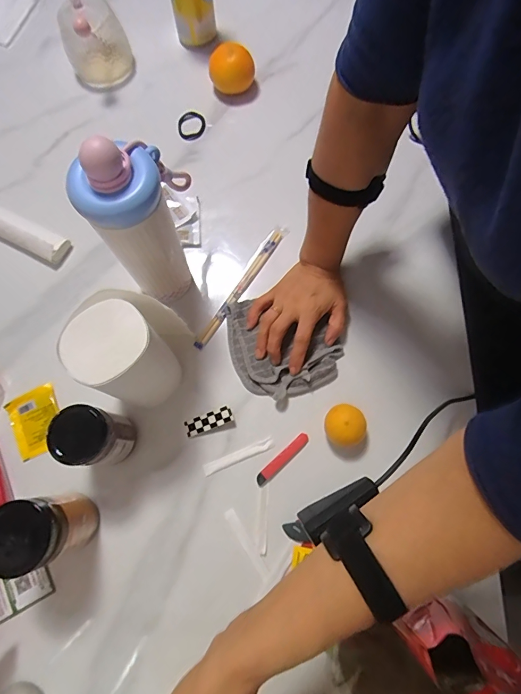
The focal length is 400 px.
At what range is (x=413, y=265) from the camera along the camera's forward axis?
0.552 meters

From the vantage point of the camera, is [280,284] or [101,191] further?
[280,284]

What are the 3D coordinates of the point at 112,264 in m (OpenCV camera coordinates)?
(-0.206, -0.115, 0.554)

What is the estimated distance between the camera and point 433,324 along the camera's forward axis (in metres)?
0.526

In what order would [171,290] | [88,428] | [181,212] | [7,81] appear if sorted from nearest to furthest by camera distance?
[88,428], [171,290], [181,212], [7,81]

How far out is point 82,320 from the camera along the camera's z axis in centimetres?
36.6

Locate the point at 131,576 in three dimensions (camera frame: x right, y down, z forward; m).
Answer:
(-0.145, 0.258, 0.446)

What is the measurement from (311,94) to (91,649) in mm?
793

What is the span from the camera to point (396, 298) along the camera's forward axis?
0.537m

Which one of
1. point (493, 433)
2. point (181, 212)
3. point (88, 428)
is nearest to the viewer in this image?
point (493, 433)

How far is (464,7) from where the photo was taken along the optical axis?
19.5 cm

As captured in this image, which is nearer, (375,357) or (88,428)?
(88,428)

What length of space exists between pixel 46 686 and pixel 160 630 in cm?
12.6

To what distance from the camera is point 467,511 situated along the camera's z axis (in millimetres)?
246

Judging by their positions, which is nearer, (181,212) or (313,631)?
(313,631)

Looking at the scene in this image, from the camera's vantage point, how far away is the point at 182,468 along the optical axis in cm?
47.6

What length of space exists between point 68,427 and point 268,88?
58.8 cm

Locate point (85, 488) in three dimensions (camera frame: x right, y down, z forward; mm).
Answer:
(-209, 169, 474)

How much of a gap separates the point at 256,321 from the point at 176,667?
39.2 cm

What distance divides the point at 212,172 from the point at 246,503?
0.464 meters

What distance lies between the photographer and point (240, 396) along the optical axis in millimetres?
498

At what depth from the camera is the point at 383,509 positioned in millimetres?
278

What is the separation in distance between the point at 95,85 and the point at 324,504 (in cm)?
70.1
